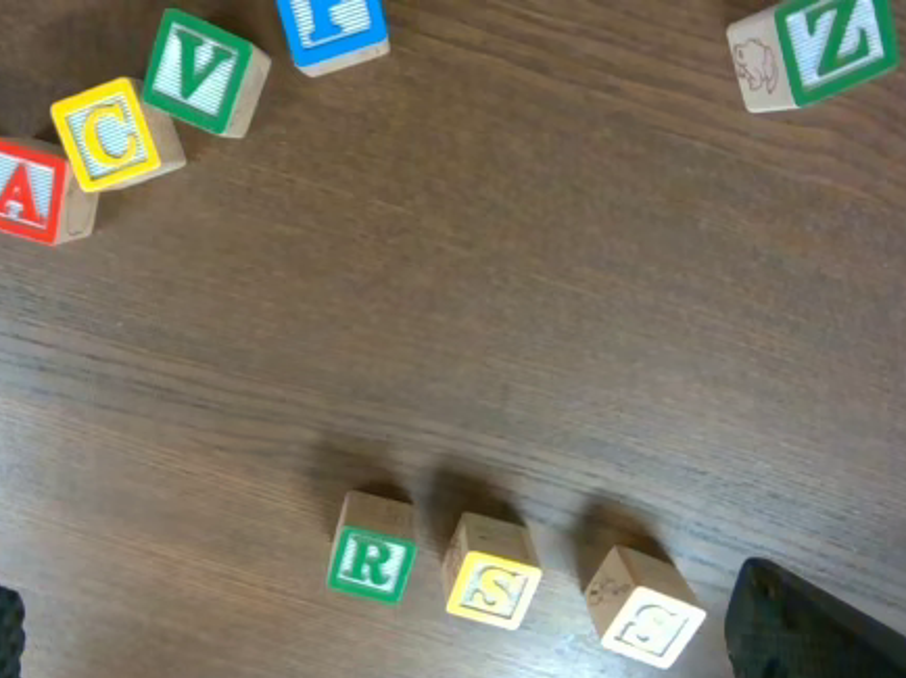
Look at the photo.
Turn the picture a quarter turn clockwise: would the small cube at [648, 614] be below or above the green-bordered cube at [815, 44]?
above

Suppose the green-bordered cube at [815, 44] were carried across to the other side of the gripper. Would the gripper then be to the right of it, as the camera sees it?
yes

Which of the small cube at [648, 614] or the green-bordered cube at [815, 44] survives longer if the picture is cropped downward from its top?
the small cube

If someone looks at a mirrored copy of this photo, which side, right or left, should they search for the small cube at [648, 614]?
left

